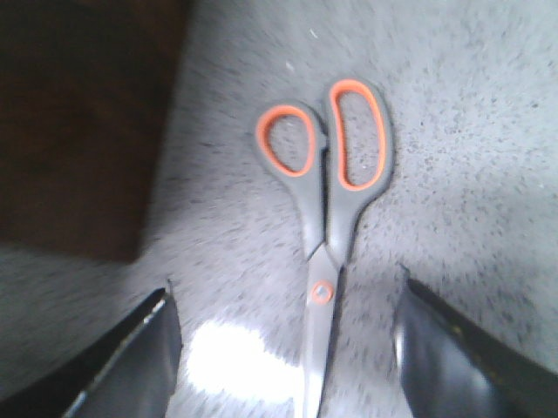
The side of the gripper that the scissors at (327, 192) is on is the right.
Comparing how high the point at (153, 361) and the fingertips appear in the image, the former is lower.
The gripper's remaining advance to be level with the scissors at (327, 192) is 13 centimeters.
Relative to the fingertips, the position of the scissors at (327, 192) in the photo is higher.
